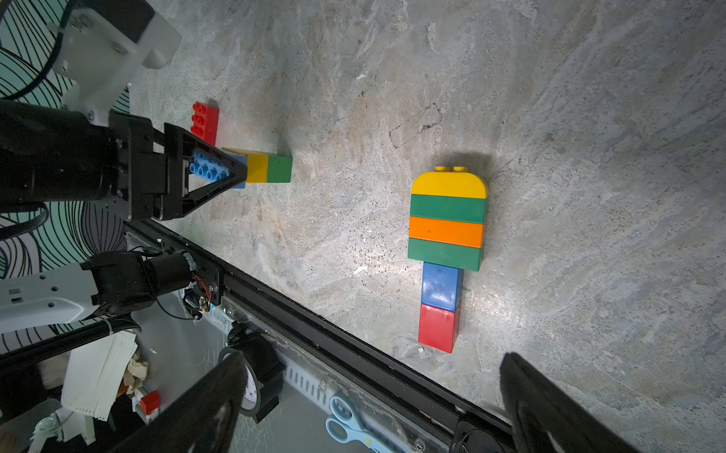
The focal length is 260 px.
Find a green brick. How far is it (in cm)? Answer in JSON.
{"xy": [442, 253], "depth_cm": 22.7}
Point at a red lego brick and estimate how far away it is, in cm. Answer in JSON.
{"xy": [437, 324], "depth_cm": 23.8}
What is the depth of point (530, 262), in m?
0.222
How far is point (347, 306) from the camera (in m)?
0.327
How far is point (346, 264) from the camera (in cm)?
32.0
